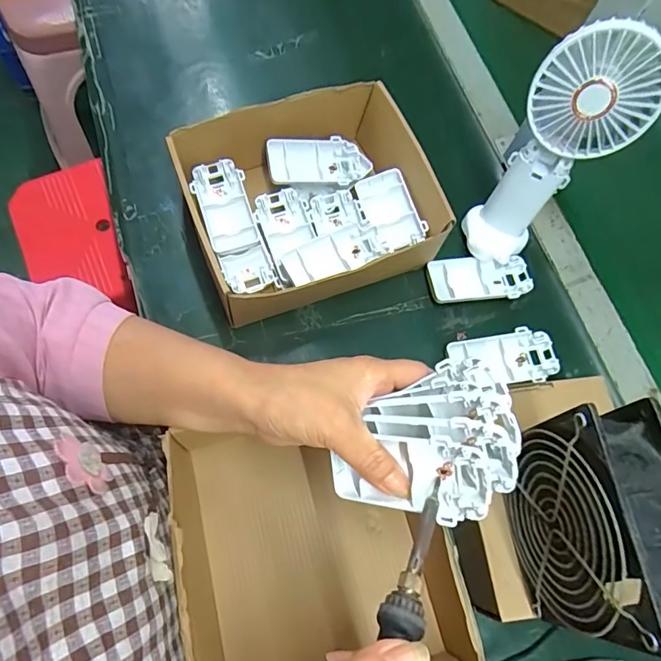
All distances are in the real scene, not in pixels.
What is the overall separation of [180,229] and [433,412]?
0.323 m

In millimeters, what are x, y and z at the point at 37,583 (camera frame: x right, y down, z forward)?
(-139, 120, 205)

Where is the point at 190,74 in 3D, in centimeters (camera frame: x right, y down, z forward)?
(-16.6, -29.7, 55.9)

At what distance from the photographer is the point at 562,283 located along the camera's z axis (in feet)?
1.572

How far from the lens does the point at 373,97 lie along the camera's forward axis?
47.7cm

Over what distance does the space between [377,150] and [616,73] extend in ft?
0.712

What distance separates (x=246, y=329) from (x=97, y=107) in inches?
12.59

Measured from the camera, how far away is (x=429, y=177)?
0.514 metres

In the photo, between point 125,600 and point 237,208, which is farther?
point 237,208

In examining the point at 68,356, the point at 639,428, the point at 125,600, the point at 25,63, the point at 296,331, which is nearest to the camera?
the point at 125,600

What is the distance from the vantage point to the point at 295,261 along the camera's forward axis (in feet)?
1.427

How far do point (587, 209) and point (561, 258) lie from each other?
0.221 meters

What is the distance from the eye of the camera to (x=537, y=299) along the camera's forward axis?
1.543ft

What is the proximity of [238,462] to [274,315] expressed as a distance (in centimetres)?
13.7

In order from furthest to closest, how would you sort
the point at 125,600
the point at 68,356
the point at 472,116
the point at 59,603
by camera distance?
the point at 472,116
the point at 68,356
the point at 125,600
the point at 59,603

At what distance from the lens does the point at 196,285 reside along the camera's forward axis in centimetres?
45.4

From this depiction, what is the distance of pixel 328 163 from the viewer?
1.616 ft

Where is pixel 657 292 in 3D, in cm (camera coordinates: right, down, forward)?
(42.6, -4.7, 65.7)

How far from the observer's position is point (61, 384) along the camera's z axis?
1.059 ft

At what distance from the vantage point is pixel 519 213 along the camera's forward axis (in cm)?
45.5

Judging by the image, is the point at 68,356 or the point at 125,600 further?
the point at 68,356

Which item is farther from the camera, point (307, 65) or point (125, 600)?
point (307, 65)

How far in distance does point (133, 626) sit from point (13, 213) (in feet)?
2.593
